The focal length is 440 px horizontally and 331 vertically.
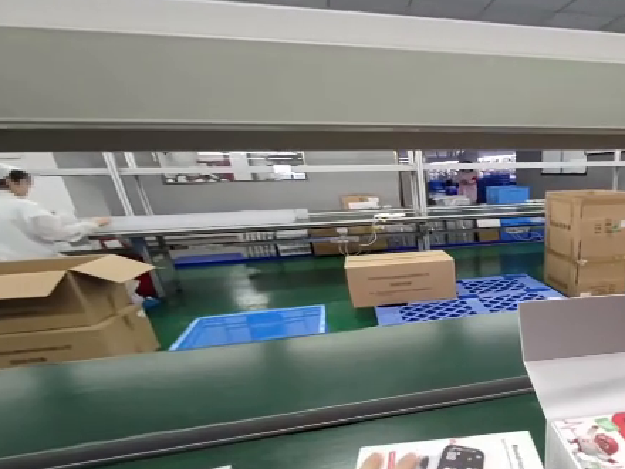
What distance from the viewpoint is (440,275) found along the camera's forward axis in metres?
2.49

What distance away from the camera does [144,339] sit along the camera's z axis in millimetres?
2562

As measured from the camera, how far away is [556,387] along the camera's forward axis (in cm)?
41.0

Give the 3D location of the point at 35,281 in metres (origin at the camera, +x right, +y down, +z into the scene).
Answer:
(-1.033, 0.277, 2.304)

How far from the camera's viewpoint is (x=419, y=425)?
56.3 cm

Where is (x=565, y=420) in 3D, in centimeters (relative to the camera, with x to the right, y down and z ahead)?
(24.1, 24.8, 36.8)

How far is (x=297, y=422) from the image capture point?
0.61 meters

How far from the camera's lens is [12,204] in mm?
2734

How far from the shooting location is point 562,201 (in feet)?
8.57

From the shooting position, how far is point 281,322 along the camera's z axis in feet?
5.24

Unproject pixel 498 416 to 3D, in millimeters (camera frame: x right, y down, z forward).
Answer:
(242, 339, 548)

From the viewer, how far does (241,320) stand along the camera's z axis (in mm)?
1648
